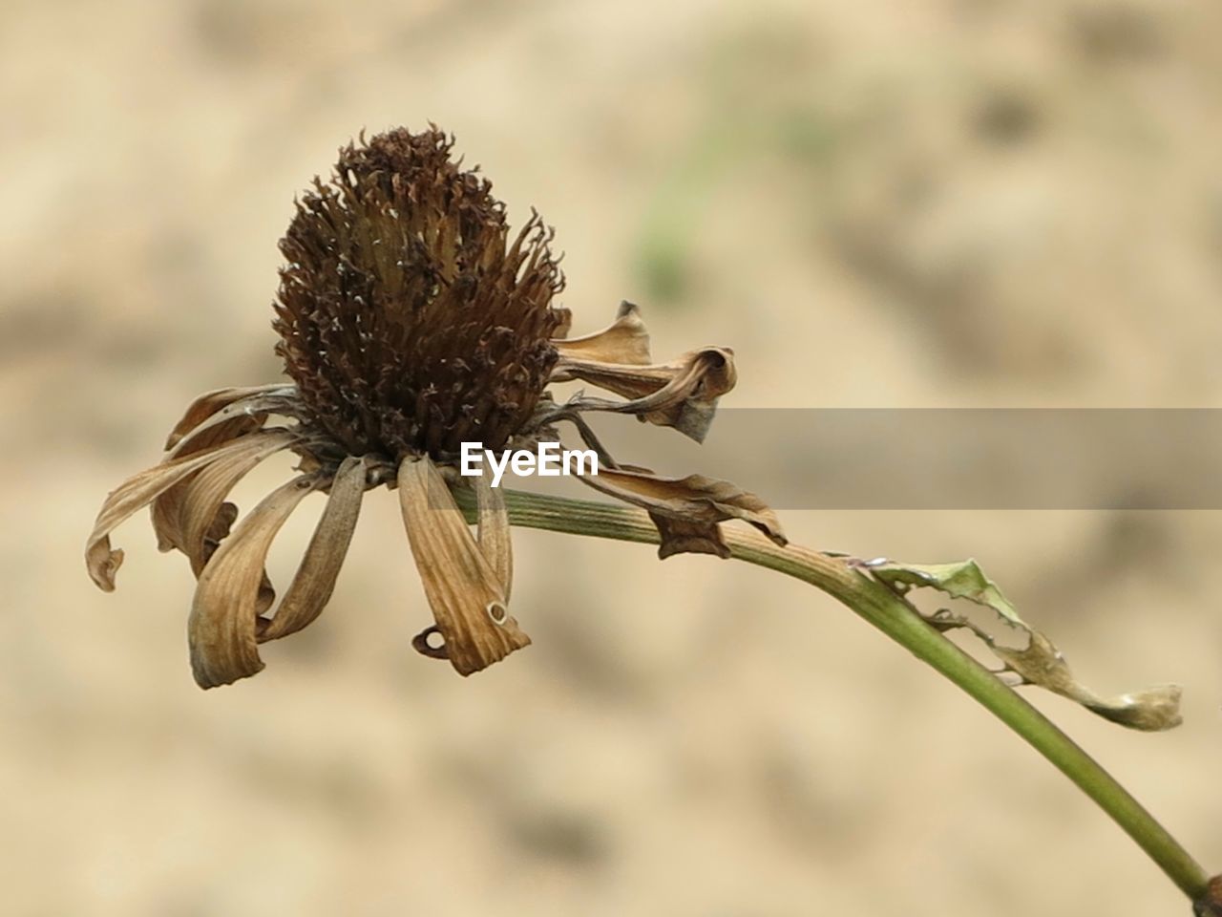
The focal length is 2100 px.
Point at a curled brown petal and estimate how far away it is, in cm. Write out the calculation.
Position in the image: (454, 573)
Opposite edges: (409, 458), (489, 664)
Size in the image = sqrt((489 - 409)**2 + (664 - 458)**2) = 221 px
Actual size ~ 1.9 cm
Distance from the camera = focal length * actual size / size in the image = 2100 * 1.9 / 221 = 18.1 cm
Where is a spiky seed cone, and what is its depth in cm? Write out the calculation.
Position in the image: (413, 304)
Opposite edges: (374, 138), (452, 455)
Size in the image = sqrt((452 - 374)**2 + (455 - 138)**2) = 326 px
Actual size ~ 3.0 cm
Distance from the camera = focal length * actual size / size in the image = 2100 * 3.0 / 326 = 19.3 cm
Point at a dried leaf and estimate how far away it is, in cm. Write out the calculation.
Position in the image: (1029, 643)
Opposite edges: (873, 563), (1170, 726)
Size in the image = sqrt((1170 - 873)**2 + (726 - 563)**2) = 339 px
Actual size ~ 3.0 cm
Distance from the camera = focal length * actual size / size in the image = 2100 * 3.0 / 339 = 18.6 cm
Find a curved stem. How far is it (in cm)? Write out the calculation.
Position in the image: (908, 637)
Opposite edges: (462, 497), (1201, 869)
Size in the image = sqrt((1201 - 462)**2 + (869 - 497)**2) = 827 px
Actual size ~ 7.2 cm
Distance from the camera = focal length * actual size / size in the image = 2100 * 7.2 / 827 = 18.3 cm
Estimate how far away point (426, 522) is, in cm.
18.3
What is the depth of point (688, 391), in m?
0.20
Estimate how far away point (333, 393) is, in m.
0.19
